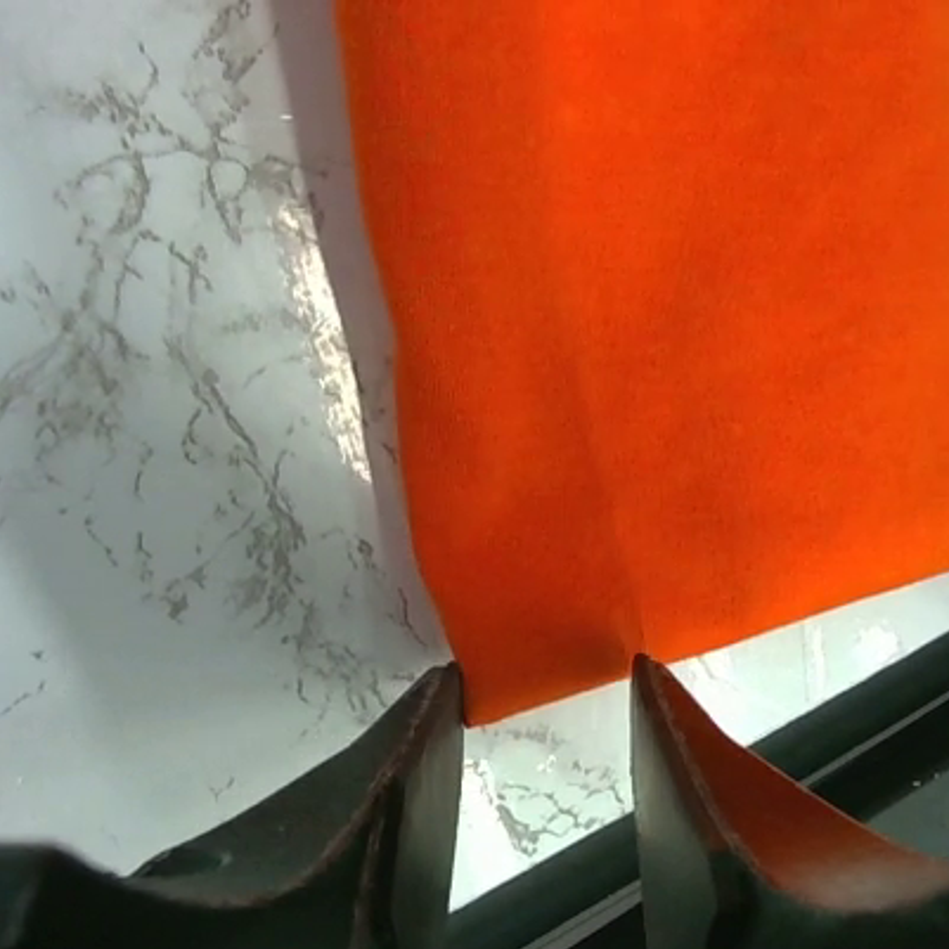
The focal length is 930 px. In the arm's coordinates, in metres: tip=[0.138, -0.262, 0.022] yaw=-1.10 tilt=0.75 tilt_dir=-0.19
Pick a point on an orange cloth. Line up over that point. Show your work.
Orange cloth: at (801, 308)
Where the gripper would land: (534, 681)
Error right in the picture ≈ 0.050 m
Error up in the picture ≈ 0.058 m
Picture right, in the arm's axes = (cos(yaw), sin(yaw)) = (cos(-1.10), sin(-1.10)) = (0.454, -0.891)
Picture up, in the arm's axes = (-sin(yaw), cos(yaw)) = (0.891, 0.454)
Move = error right × picture right + error up × picture up = 0.050 × (0.454, -0.891) + 0.058 × (0.891, 0.454) = (0.074, -0.018) m
New position = tip + move = (0.138, -0.262) + (0.074, -0.018) = (0.212, -0.280) m
Length of the move = √(0.074² + (-0.018)²) = 0.076 m
Lined up to begin with (within 0.02 m)? 0.076 ≥ 0.02, so no
